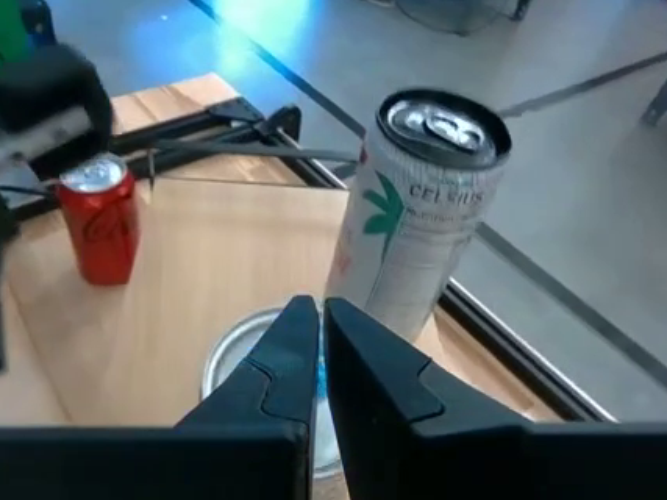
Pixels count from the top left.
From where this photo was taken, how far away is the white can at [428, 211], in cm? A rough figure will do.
20
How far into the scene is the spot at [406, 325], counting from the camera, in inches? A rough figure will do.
10
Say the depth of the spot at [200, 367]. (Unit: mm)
280
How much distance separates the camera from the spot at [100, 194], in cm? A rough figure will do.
40
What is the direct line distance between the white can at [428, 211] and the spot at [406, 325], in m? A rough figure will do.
0.08
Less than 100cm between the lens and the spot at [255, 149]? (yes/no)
Yes.
